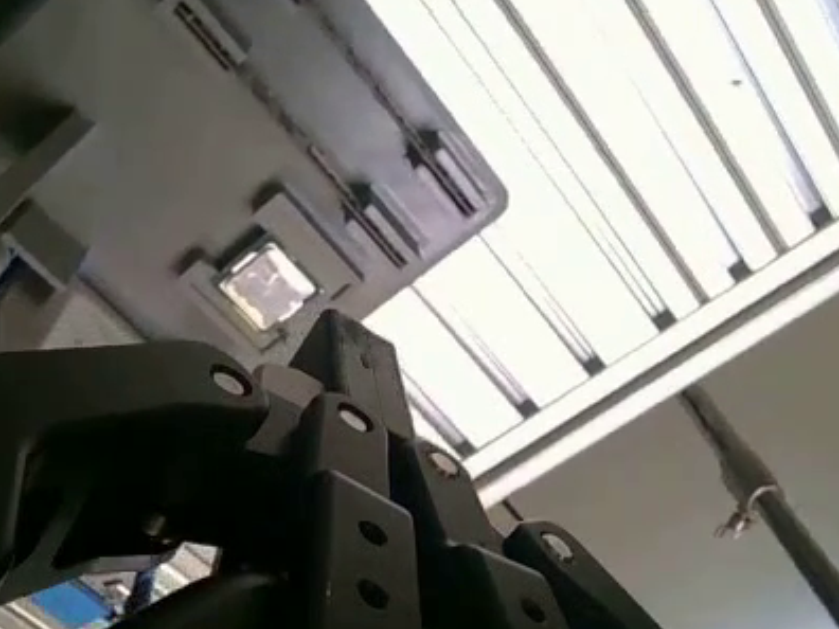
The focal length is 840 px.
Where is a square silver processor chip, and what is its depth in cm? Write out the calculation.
Pixel: (265, 284)
Opposite edges: (239, 260), (293, 314)
Size in the image = sqrt((293 - 239)**2 + (314 - 260)**2) = 76 px
Actual size ~ 3.4 cm
Depth = focal length * actual size / size in the image = 840 * 3.4 / 76 = 37.6 cm
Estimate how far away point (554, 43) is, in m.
0.336
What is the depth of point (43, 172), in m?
0.289
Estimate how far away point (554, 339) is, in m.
0.407
